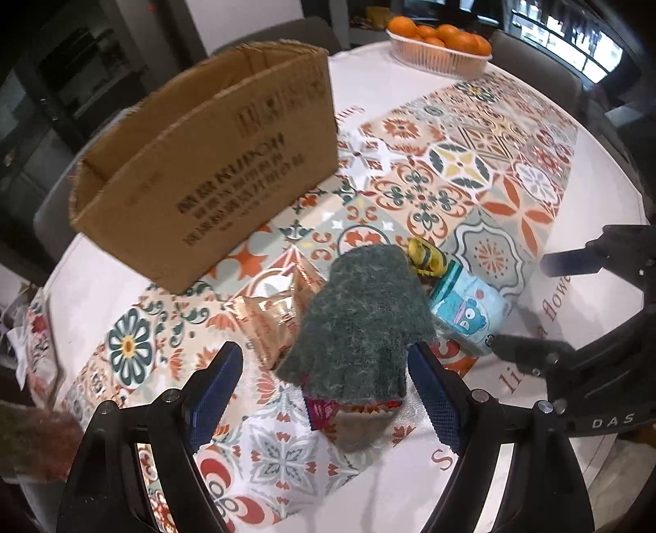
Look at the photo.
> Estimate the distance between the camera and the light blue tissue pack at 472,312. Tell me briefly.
I'd estimate 17.5 cm.
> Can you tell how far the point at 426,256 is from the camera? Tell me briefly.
It's 18.9 cm away.
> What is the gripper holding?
Nothing that I can see.
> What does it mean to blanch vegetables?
Boil briefly, then cool in ice water.
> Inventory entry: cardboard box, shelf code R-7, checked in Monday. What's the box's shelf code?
R-7
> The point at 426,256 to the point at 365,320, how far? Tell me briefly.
It's about 7.6 cm.
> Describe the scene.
A round table with a patterned tile-design cover holds a cardboard box, a dark green cloth and some shiny packets. A white basket of orange fruit sits at the far side, with chairs around the table. Black gripper fingers reach in from the edges of the view.
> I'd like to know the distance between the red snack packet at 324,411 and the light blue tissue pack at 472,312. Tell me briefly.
I'd say 13.7 cm.
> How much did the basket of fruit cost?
Can't tell from the photo.
